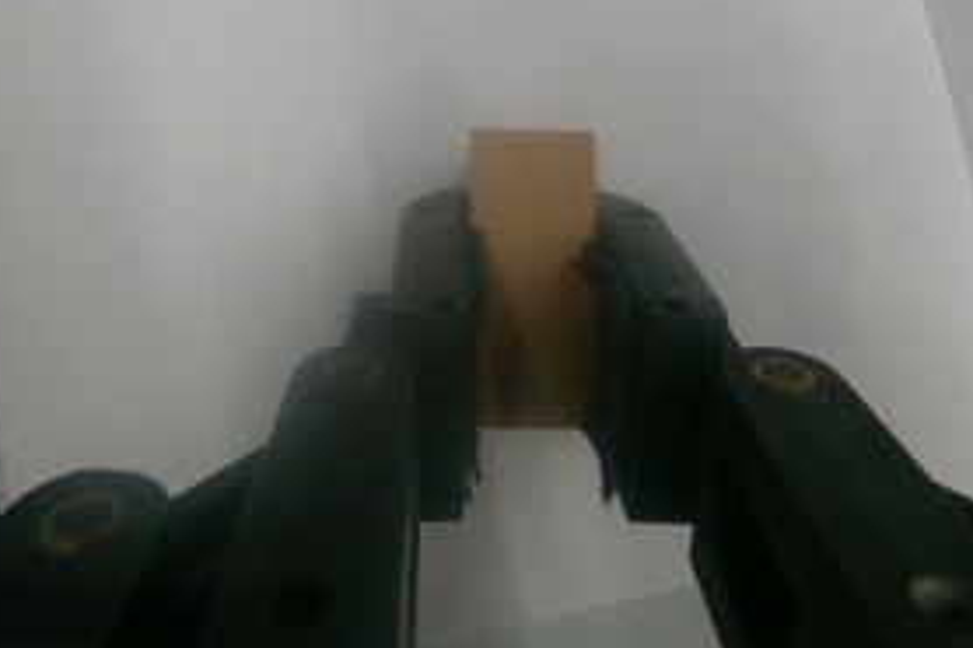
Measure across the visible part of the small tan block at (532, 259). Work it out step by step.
True size ~ 3.5 cm
Edges: (532, 131), (532, 425)
Size in the image = 425 - 131 = 294 px
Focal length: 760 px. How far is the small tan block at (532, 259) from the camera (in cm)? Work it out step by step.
Distance = focal length * true size / size in the image = 760 * 3.5 / 294 = 9.0 cm
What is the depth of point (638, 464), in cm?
8.0
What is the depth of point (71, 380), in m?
0.105
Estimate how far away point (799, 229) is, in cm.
11.6
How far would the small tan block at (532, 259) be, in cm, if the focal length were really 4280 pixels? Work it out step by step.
Distance = focal length * true size / size in the image = 4280 * 3.5 / 294 = 51.0 cm
